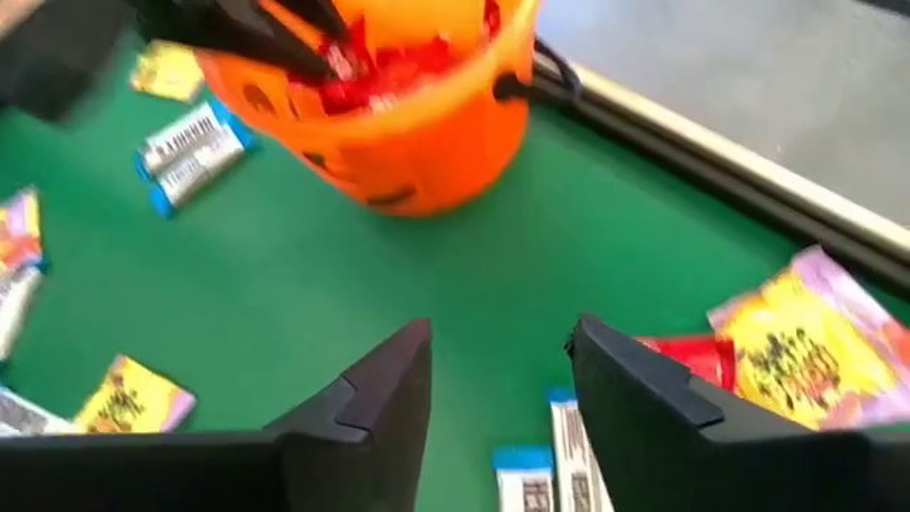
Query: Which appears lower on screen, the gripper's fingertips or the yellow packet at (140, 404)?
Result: the yellow packet at (140, 404)
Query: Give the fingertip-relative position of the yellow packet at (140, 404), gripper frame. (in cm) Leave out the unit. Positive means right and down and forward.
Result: -22.9, +14.6, +15.7
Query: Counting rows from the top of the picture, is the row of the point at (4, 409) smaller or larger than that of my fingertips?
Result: larger
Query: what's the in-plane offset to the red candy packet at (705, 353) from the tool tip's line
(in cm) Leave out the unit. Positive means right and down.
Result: +12.3, +8.3
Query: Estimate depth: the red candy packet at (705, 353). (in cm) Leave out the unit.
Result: 25.2
